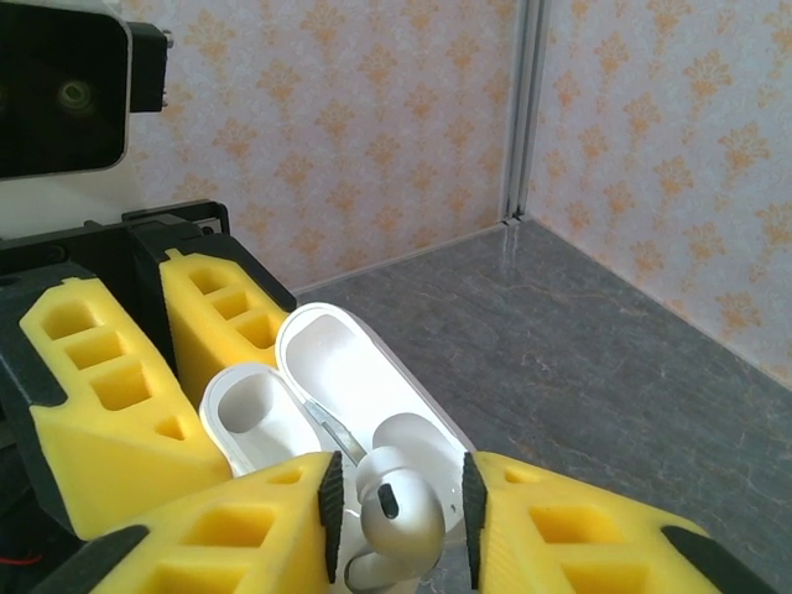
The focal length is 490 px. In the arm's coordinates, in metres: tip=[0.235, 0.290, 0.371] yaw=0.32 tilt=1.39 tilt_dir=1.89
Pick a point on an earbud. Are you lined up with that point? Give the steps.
Earbud: at (396, 510)
Going straight down, the gripper lands at: (402, 474)
Gap right in the picture ≈ -0.002 m
Gap up in the picture ≈ -0.008 m
Picture right, in the arm's axes = (cos(yaw), sin(yaw)) = (cos(0.32), sin(0.32)) = (0.949, 0.315)
Picture up, in the arm's axes = (-sin(yaw), cos(yaw)) = (-0.315, 0.949)
Move = gap right * picture right + gap up * picture up = -0.002 * (0.949, 0.315) + (-0.008) * (-0.315, 0.949) = (0.001, -0.008) m
Goal = tip + move = (0.235, 0.290) + (0.001, -0.008) = (0.236, 0.282) m
Length of the move = sqrt(0.001^2 + (-0.008)^2) = 0.008 m
Lined up (within 0.02 m)? 0.008 < 0.02, so yes
